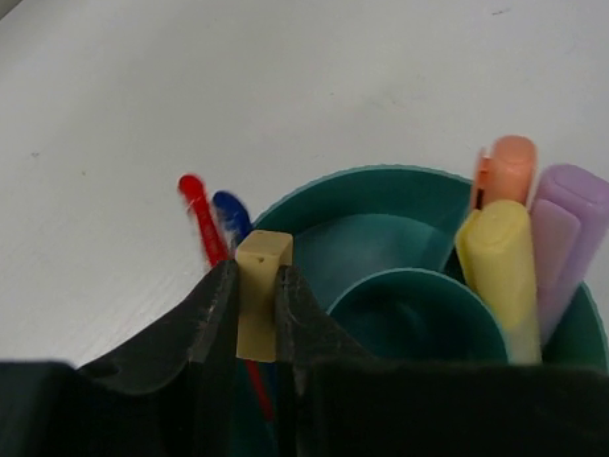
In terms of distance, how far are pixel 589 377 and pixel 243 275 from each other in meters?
0.110

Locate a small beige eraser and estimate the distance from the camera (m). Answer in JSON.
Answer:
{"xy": [263, 300], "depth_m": 0.140}

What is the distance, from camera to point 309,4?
0.319 m

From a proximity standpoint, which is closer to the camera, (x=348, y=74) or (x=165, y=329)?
(x=165, y=329)

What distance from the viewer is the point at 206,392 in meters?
0.082

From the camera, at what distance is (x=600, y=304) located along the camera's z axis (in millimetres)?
281

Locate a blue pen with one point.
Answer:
(231, 213)

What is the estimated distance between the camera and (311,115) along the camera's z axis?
30.4 centimetres

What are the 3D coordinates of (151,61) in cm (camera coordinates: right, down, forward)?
(-9.5, -10.4, 31.2)

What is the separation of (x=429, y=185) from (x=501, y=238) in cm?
6.0

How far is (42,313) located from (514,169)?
25.2 cm

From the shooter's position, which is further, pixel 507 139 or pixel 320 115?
pixel 320 115

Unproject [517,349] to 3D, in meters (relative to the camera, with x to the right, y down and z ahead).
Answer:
(0.074, 0.042, 0.185)

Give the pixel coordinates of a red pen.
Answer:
(204, 222)

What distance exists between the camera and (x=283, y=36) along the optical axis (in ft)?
1.032

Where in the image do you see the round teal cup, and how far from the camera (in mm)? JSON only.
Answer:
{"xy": [386, 175], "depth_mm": 208}

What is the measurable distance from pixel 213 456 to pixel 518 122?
0.272 meters

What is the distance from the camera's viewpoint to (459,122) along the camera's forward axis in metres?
0.303

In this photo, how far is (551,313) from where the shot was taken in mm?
194

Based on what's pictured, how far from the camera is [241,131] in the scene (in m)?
0.303

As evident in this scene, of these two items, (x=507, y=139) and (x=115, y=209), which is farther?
(x=115, y=209)
